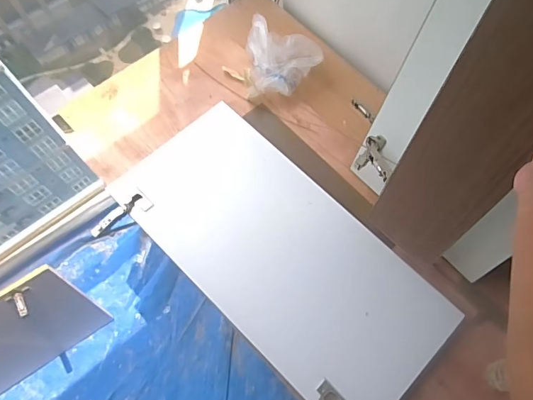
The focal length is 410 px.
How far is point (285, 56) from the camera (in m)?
0.882
